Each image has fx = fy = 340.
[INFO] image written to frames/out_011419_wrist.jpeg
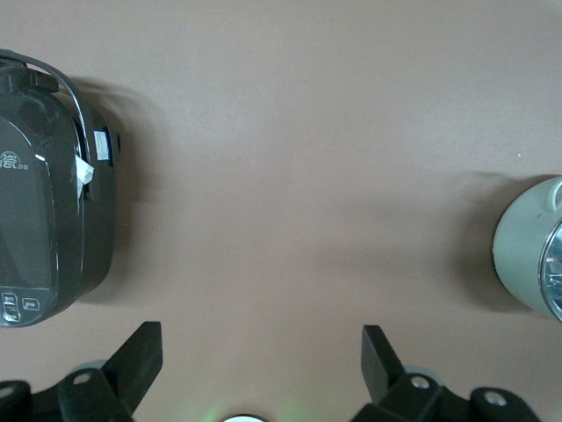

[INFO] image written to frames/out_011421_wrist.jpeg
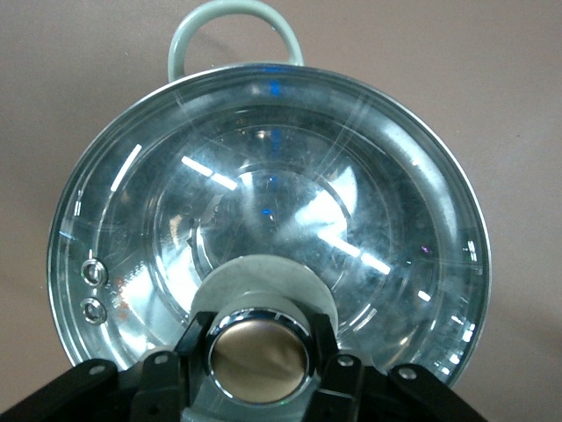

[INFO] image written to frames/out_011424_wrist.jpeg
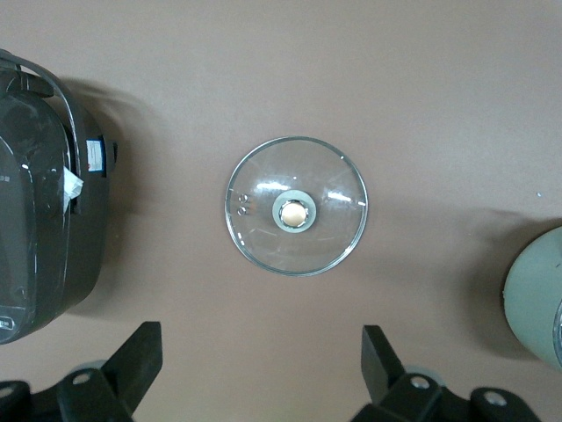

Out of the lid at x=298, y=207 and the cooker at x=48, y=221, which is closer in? The cooker
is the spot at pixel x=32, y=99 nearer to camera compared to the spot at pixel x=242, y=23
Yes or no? Yes
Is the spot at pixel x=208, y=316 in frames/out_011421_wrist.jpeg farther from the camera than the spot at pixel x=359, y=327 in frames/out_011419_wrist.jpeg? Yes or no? No
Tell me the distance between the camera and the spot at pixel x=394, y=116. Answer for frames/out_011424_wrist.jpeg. About 551 mm
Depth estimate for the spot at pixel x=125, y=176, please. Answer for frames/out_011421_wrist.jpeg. About 181 mm
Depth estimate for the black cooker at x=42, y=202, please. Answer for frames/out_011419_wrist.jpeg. About 433 mm
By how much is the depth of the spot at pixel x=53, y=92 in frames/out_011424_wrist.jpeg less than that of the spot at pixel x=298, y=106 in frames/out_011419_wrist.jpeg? 141 mm
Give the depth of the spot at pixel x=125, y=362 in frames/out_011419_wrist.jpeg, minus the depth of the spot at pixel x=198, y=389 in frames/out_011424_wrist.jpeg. -535 mm
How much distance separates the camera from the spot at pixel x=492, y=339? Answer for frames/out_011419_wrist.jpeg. About 663 mm
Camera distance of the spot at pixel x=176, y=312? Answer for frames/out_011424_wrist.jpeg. About 627 mm
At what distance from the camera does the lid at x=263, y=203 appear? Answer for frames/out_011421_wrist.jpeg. About 221 mm
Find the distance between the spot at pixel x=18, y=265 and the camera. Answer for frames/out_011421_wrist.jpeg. About 324 mm
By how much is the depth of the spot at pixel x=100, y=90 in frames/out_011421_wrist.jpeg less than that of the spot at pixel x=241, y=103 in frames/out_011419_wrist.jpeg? 306 mm
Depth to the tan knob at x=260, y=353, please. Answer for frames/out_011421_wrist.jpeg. About 133 mm
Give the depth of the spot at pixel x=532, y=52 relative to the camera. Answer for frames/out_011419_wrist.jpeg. About 571 mm
